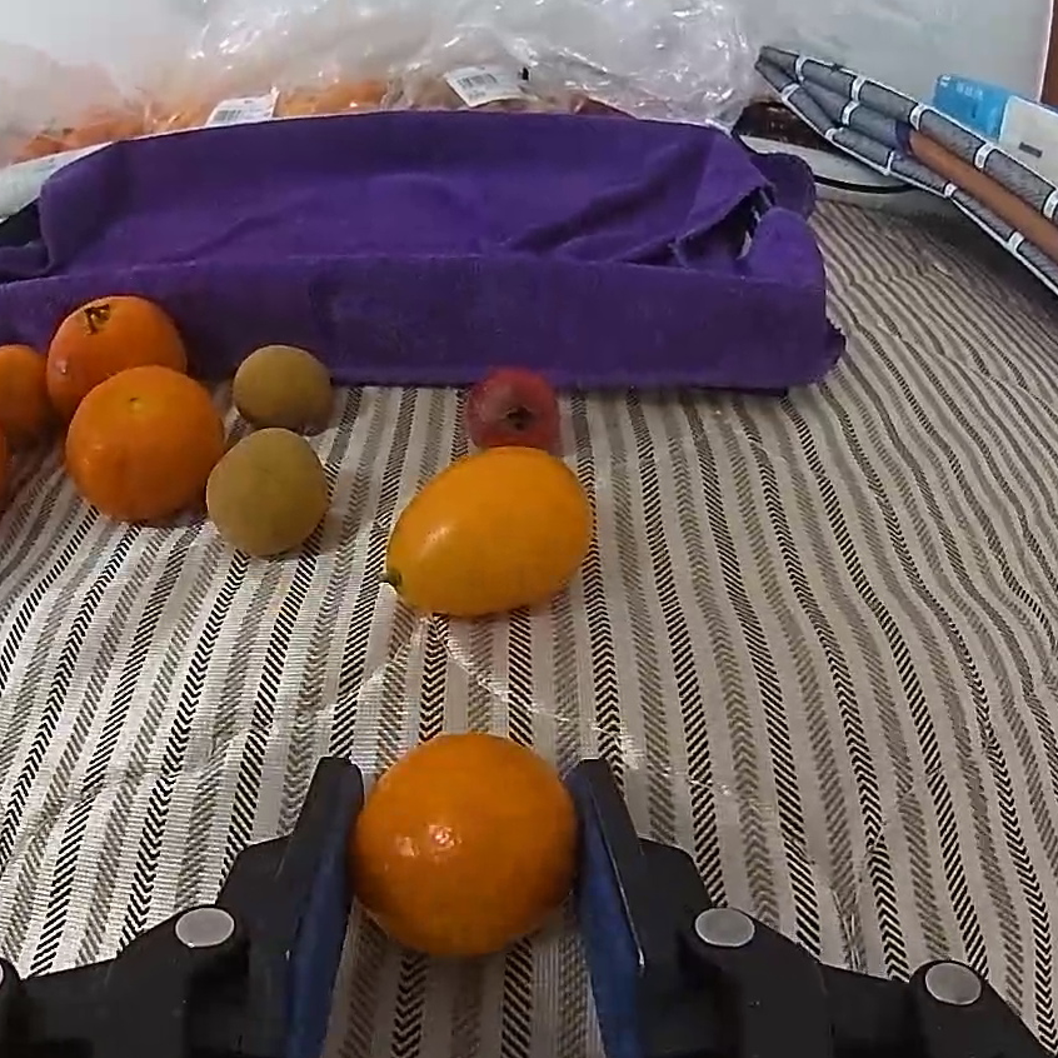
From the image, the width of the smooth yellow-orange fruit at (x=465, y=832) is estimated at 3.0 cm.
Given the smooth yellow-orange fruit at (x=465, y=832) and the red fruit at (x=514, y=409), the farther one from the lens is the red fruit.
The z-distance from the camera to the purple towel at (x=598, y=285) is 19.1 cm.
